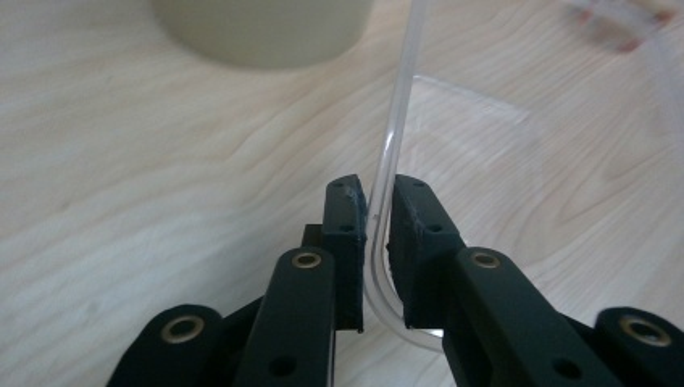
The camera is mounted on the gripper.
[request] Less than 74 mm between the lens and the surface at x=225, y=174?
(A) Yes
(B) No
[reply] (B) No
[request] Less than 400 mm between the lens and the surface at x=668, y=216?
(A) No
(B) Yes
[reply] (B) Yes
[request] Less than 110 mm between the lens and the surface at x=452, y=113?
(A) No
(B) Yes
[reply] (A) No
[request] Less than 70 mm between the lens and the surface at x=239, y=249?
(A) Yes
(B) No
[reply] (B) No
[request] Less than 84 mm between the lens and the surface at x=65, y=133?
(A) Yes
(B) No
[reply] (B) No
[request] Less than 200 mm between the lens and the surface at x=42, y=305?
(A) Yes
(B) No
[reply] (A) Yes
